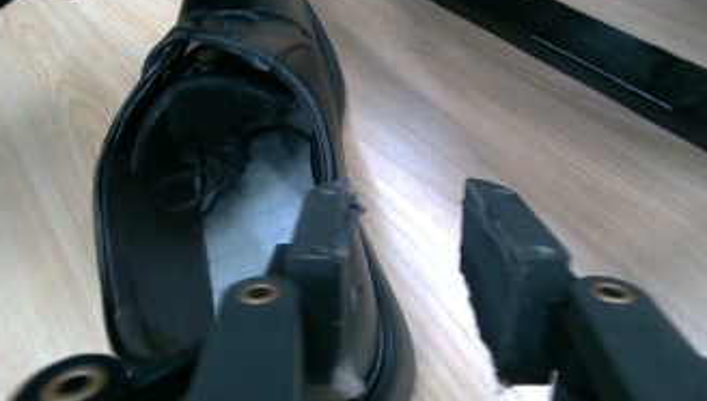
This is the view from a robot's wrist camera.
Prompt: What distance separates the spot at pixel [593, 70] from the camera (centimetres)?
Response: 21.9 cm

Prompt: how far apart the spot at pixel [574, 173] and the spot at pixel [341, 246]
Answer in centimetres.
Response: 16.9 cm

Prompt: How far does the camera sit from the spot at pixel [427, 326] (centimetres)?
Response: 19.6 cm

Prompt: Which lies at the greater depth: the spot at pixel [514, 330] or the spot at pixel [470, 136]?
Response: the spot at pixel [470, 136]

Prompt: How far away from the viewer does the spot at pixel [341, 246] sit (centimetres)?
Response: 7.5 cm

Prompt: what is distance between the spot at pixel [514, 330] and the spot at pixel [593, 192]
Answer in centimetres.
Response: 15.1 cm

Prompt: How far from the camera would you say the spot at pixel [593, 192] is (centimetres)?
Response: 20.2 cm

